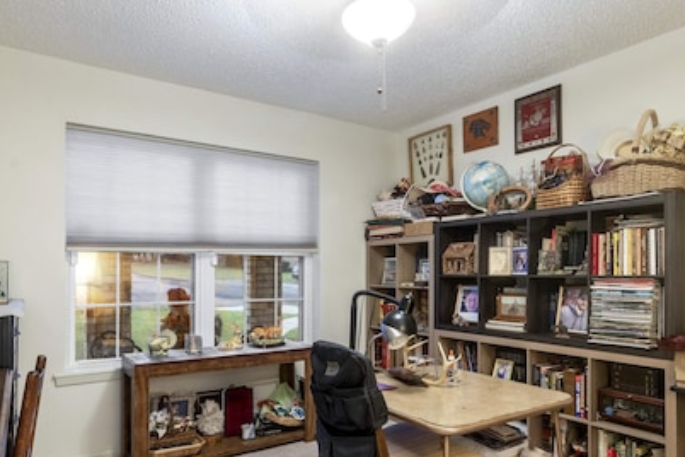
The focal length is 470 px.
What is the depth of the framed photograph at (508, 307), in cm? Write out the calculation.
Opposite edges: (495, 308), (526, 308)
Actual size ≈ 21.3 cm
Apparent size = 526 - 495 = 31 px
Distance from the camera = focal length · actual size / apparent size = 470 · 21.3 / 31 = 322.9 cm
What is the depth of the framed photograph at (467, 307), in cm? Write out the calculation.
Opposite edges: (466, 285), (465, 324)
Actual size ≈ 28.9 cm
Apparent size = √((466 - 465)² + (324 - 285)²) = 39 px
Distance from the camera = focal length · actual size / apparent size = 470 · 28.9 / 39 = 348.3 cm
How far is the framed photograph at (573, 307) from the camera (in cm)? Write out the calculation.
Opposite edges: (571, 286), (571, 334)
Actual size ≈ 28.8 cm
Apparent size = 334 - 286 = 48 px
Distance from the camera = focal length · actual size / apparent size = 470 · 28.8 / 48 = 282.0 cm
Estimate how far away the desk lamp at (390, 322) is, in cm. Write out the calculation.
Opposite edges: (349, 319), (415, 319)
Actual size ≈ 28.5 cm
Apparent size = 415 - 349 = 66 px
Distance from the camera = focal length · actual size / apparent size = 470 · 28.5 / 66 = 203.0 cm
